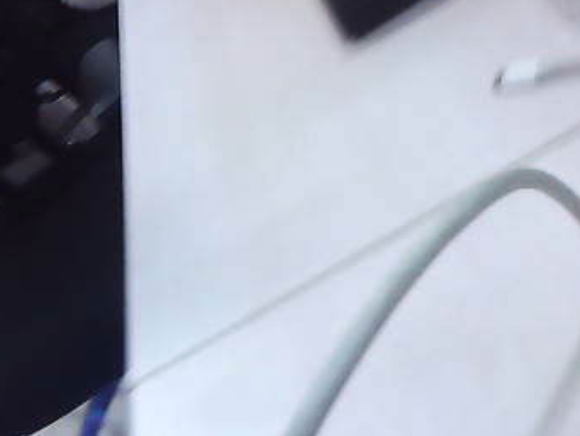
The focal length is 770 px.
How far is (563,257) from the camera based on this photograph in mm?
334

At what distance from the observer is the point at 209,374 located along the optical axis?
1.306ft

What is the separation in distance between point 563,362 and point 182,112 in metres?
0.413

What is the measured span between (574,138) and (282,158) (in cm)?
19.4

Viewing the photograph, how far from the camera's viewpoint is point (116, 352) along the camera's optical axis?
1007 millimetres

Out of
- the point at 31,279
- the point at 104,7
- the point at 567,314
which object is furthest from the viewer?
the point at 104,7

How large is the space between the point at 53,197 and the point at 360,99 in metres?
1.003

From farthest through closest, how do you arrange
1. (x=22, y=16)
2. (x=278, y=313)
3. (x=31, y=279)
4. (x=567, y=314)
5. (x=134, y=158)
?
(x=22, y=16) > (x=31, y=279) > (x=134, y=158) > (x=278, y=313) > (x=567, y=314)

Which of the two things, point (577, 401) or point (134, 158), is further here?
point (134, 158)

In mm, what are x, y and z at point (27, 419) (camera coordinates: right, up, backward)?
(-344, -266, -1024)

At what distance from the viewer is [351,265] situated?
40.3 cm

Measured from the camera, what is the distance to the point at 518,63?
448 millimetres

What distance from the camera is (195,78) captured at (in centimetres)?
66.4

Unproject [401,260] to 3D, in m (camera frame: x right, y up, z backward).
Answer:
(0.056, -0.021, -0.383)

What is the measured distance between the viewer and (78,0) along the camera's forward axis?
1742 millimetres

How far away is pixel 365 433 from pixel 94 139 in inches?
49.33

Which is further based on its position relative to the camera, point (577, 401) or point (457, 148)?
point (457, 148)

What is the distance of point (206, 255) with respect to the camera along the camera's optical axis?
1.565 feet

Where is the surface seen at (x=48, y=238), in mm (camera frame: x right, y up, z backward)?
(-396, -35, -1302)

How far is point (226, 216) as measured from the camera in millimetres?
497

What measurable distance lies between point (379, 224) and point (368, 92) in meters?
0.131

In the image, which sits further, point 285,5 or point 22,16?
point 22,16

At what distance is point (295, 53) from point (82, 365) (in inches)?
23.43
